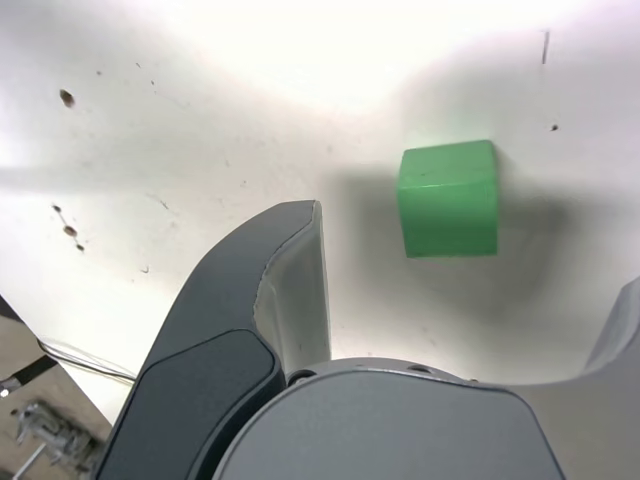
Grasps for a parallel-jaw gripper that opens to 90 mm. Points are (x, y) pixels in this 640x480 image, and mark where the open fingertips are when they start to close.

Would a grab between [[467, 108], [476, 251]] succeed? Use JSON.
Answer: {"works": true}

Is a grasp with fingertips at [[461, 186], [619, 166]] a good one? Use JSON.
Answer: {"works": false, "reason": "finger_hits_object"}

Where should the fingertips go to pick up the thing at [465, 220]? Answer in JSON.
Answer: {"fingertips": [[383, 196], [519, 181]]}

